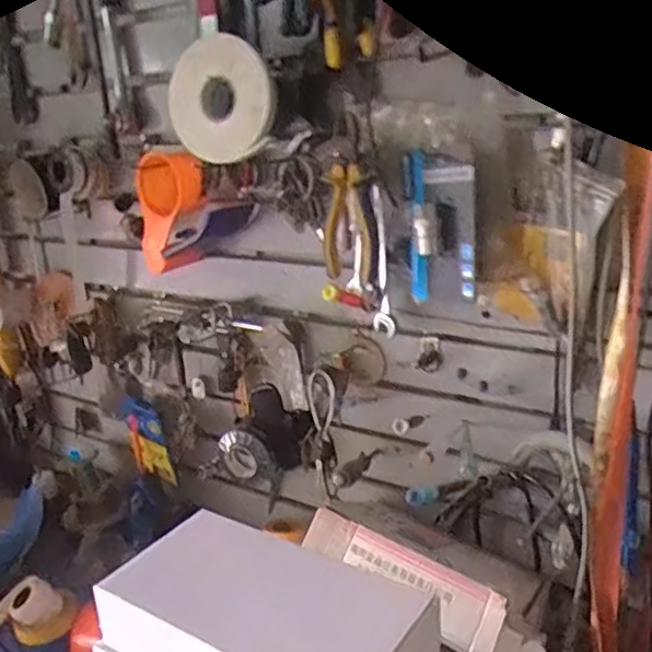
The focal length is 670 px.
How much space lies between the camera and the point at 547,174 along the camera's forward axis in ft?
1.85

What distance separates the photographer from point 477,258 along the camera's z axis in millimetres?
584

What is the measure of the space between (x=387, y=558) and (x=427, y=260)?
29.5 cm

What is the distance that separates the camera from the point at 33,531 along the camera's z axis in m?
0.99

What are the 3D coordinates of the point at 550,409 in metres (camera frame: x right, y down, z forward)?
(0.221, 0.082, 0.661)

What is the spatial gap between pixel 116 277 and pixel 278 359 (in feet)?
1.08

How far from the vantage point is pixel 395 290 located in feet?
2.31

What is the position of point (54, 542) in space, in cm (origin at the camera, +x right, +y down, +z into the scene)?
(-40.3, 32.0, 99.5)

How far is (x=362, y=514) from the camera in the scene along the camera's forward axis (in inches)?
28.58

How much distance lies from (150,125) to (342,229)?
31.8 centimetres

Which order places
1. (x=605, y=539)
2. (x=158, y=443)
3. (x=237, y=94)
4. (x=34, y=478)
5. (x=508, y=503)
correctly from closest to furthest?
(x=605, y=539) < (x=237, y=94) < (x=508, y=503) < (x=158, y=443) < (x=34, y=478)

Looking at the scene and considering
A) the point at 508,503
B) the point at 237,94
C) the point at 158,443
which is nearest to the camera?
the point at 237,94

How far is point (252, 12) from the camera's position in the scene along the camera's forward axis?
676mm

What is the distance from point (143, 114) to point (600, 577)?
69.7cm

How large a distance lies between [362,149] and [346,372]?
273 mm

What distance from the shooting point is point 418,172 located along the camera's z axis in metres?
0.62

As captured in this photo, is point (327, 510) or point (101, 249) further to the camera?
point (101, 249)

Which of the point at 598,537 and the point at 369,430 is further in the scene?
the point at 369,430

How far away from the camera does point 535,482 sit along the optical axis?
69.5cm

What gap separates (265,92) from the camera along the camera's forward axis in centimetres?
63.5

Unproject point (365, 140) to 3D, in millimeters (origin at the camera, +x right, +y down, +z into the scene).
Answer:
(36, -169, 612)

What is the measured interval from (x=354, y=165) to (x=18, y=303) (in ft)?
2.30
